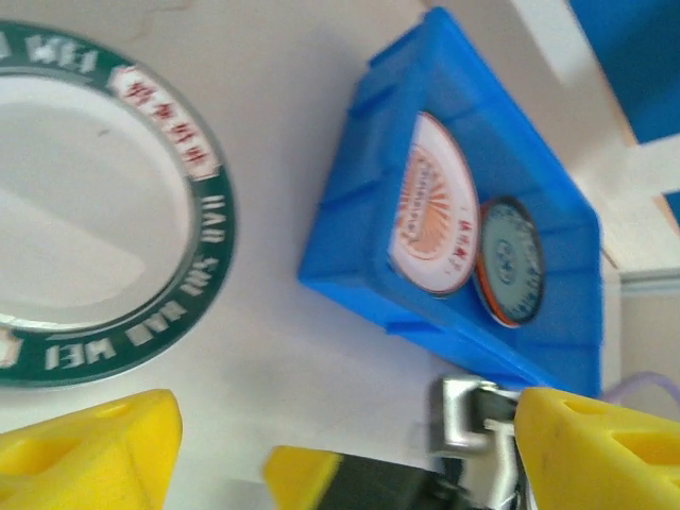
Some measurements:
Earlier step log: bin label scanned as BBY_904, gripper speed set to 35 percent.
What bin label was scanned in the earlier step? BBY_904
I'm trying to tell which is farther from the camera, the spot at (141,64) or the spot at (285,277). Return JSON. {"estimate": "spot at (285,277)"}
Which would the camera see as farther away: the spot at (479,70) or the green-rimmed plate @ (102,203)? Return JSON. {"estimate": "spot at (479,70)"}
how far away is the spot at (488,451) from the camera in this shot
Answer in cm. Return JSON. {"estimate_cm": 20.9}
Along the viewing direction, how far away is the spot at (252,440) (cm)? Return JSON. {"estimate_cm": 27.2}
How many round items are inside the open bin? two
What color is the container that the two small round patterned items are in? blue
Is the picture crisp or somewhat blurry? somewhat blurry
